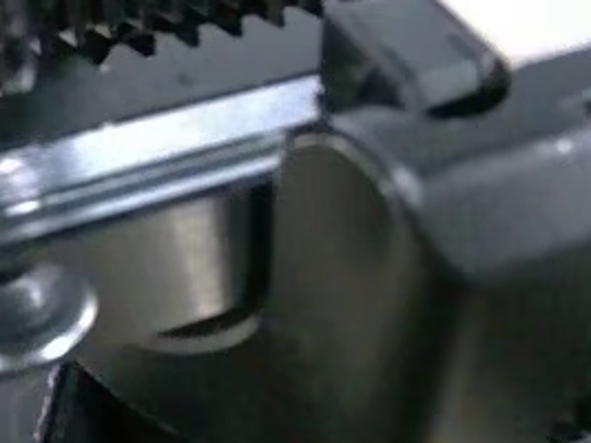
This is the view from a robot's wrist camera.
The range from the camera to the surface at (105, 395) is 0.075 m.
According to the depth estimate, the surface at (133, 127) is 0.048 m from the camera.
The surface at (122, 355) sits 0.058 m from the camera.
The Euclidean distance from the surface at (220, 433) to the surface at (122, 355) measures 0.009 m.
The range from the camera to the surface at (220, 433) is 0.059 m.
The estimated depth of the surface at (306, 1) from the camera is 0.051 m.
